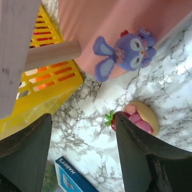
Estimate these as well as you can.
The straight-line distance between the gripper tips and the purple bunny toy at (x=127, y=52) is 3 inches.
